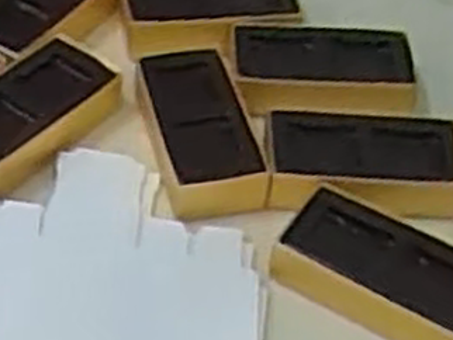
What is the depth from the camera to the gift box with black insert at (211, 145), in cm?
64.8
